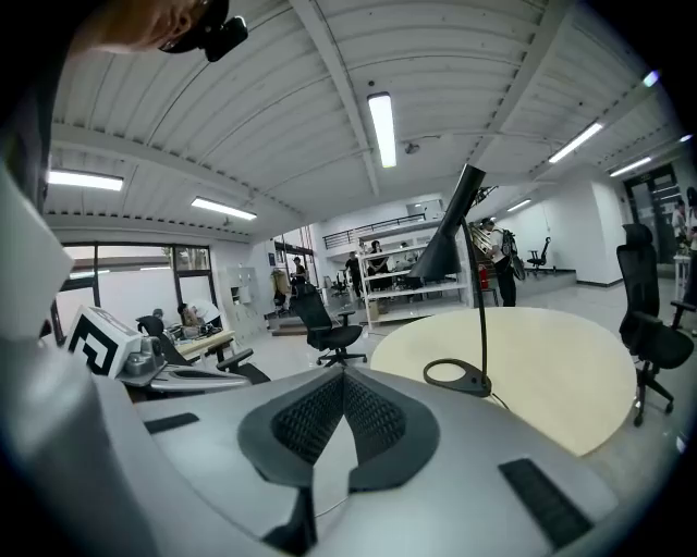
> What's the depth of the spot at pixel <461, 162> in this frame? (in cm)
236.4 cm
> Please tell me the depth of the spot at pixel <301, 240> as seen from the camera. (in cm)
620.3 cm
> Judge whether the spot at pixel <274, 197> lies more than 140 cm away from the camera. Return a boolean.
True
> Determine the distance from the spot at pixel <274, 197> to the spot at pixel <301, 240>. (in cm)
329.0 cm
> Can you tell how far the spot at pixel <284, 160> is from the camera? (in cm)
196.5 cm
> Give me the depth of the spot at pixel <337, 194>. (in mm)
3316 mm
